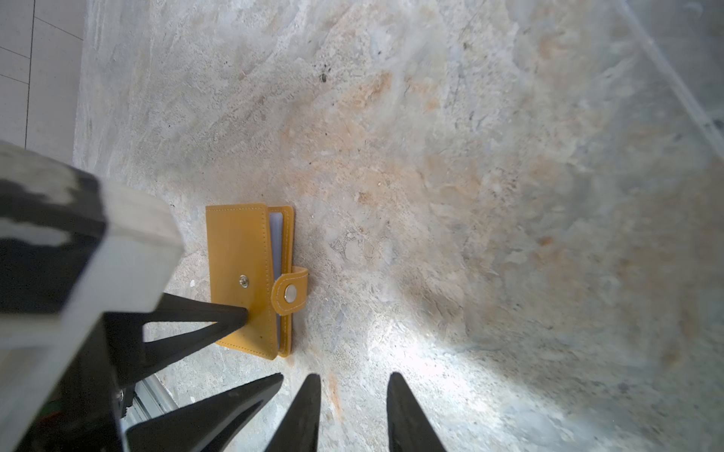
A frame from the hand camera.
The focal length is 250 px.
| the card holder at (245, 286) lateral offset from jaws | Left: 0.080 m. |
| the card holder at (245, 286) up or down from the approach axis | Down. |
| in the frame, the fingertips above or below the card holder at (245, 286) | Below. |
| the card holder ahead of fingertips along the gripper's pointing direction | 0.091 m. |
